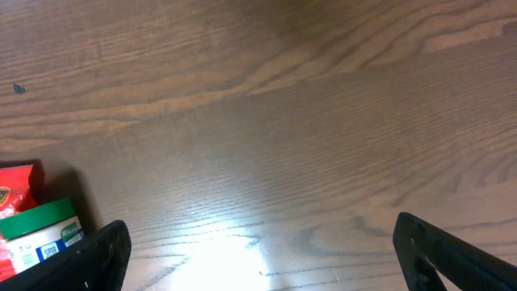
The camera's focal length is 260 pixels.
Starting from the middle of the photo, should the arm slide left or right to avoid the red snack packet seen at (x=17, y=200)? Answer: Right
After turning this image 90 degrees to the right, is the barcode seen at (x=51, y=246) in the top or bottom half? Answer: Top
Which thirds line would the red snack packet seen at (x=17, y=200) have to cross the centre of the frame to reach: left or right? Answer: Right
